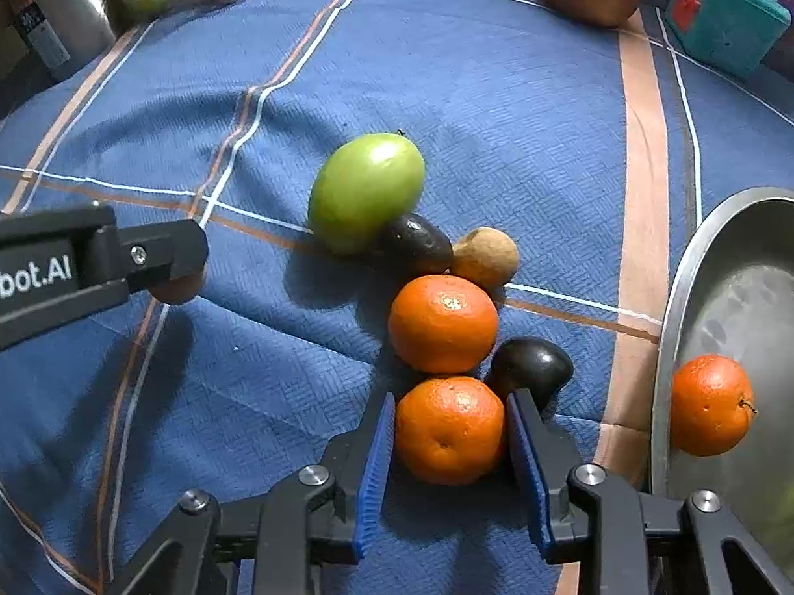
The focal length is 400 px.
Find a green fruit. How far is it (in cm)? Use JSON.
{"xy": [370, 181], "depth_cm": 13.7}
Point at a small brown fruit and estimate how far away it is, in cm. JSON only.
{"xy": [485, 254], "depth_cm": 14.3}
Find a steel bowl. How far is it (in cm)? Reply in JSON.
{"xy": [774, 287], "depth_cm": 16.7}
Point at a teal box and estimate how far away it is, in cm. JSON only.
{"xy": [727, 20], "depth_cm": 18.5}
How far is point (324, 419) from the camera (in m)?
0.139
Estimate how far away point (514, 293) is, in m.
0.159
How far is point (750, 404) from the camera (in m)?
0.113
